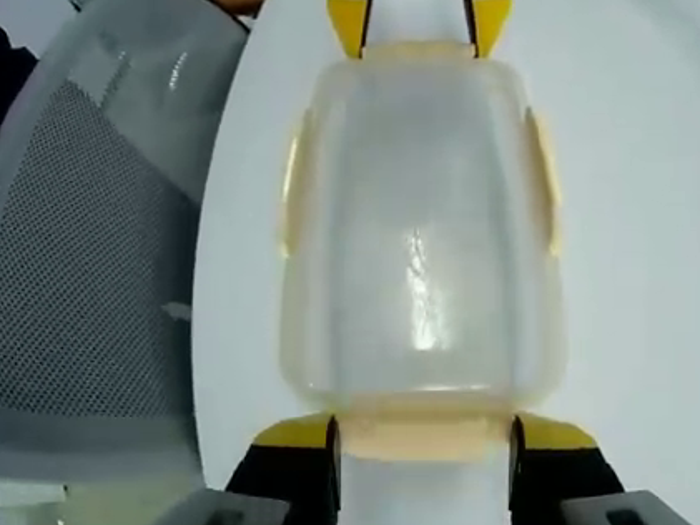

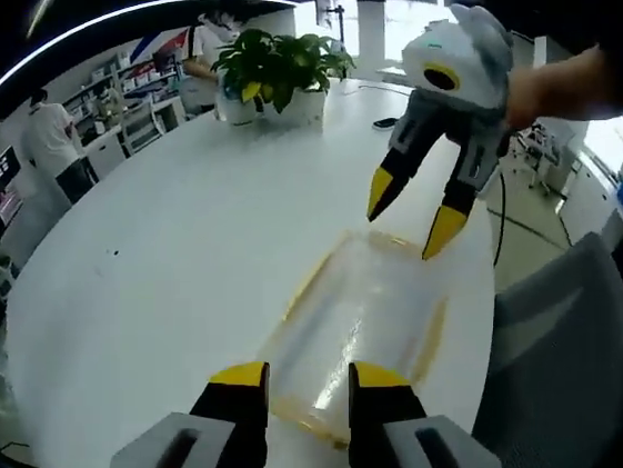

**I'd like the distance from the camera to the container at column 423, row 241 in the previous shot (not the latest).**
About 0.185 m.

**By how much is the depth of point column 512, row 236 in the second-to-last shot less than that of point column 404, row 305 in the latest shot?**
0.067 m.

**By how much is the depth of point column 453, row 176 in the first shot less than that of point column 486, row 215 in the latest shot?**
0.157 m.

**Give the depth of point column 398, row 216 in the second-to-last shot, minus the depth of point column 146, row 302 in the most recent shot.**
-0.065 m.

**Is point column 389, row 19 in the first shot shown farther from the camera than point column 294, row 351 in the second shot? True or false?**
True.

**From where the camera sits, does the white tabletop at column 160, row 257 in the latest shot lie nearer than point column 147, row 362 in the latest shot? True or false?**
False.

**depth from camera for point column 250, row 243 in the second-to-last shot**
About 0.238 m.

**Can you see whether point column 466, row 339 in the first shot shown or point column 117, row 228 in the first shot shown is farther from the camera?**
Point column 117, row 228 in the first shot shown.

